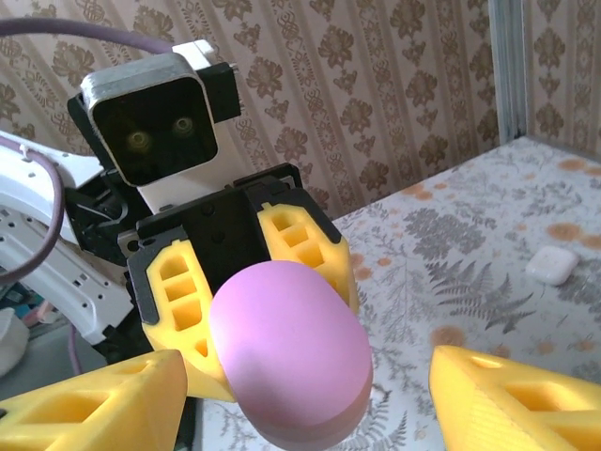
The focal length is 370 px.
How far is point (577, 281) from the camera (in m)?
0.44
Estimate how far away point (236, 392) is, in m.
0.10
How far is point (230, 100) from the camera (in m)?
0.16
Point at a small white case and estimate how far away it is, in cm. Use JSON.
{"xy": [554, 263], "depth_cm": 44.3}
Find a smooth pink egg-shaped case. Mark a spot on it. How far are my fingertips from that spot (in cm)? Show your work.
Where the fingertips would meet: at (307, 364), depth ≈ 9.3 cm
Smooth pink egg-shaped case: at (293, 348), depth ≈ 9.7 cm
Forward = object depth − fingertip depth = 9.7 − 9.3 = 0.4 cm
Right of the fingertips ≈ -0.4 cm
Down from the fingertips ≈ -0.3 cm
Straight-line distance = √(forward² + right² + down²) = √(0.4² + (-0.4)² + (-0.3)²) = 0.6 cm
